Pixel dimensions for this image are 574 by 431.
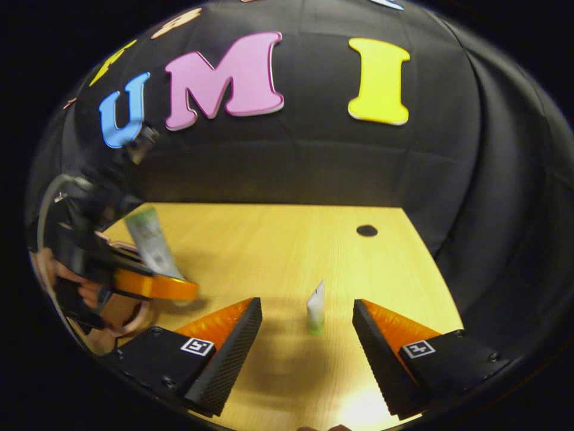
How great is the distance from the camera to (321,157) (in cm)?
48.3

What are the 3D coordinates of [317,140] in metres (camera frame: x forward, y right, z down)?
(0.451, 0.075, -0.217)

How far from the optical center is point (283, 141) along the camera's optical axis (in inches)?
18.30

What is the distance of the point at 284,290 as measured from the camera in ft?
1.03

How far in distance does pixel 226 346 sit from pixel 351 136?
507 mm

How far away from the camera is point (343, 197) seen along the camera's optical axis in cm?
56.4

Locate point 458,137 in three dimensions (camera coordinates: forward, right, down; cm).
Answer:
(35.1, 50.1, -27.5)

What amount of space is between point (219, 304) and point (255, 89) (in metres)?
0.53

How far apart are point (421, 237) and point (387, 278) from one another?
45.4 cm

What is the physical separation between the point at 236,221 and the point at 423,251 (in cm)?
50.9

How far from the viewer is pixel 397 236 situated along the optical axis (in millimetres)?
421

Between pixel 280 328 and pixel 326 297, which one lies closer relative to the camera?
pixel 280 328

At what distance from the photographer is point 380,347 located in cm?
6.8

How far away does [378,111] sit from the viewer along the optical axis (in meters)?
0.37

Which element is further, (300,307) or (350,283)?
(350,283)

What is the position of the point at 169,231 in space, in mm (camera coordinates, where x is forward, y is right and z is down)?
(517, -370, 53)

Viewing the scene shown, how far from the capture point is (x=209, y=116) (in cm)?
42.4

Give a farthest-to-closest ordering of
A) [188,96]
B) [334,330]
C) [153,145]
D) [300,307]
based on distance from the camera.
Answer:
[153,145] → [188,96] → [300,307] → [334,330]

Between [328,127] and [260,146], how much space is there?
0.19 m

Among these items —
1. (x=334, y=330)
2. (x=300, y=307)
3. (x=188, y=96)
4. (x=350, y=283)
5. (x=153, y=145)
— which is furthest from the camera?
(x=153, y=145)

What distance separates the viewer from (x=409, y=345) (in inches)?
2.22

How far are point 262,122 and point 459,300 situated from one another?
0.94 metres

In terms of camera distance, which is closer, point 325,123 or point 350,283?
point 350,283
